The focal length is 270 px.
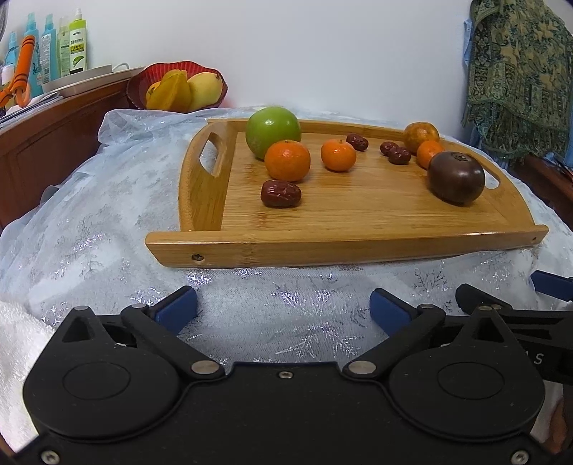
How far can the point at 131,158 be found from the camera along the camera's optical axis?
29.7 centimetres

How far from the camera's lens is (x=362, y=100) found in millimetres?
648

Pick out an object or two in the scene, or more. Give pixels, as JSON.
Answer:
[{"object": "bottles", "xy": [54, 54]}]

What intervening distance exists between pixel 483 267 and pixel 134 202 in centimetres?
31.5

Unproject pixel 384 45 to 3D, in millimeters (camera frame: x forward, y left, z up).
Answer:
(553, -263, 474)

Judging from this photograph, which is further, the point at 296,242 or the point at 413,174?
the point at 413,174

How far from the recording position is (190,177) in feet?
0.600

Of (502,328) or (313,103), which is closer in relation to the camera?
(502,328)

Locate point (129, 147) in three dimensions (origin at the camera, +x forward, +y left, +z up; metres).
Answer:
(0.321, 0.221, 0.110)

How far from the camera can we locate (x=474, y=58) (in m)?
0.511

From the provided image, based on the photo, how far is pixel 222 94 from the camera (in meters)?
0.489

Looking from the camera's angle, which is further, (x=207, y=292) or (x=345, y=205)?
(x=345, y=205)

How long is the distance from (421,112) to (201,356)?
32.36 inches

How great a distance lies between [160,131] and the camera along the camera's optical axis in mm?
358

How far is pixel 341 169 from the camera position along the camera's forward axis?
0.258 metres

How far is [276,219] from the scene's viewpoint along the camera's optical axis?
7.72 inches

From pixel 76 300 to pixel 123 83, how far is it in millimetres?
491

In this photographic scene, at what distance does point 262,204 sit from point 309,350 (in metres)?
0.120
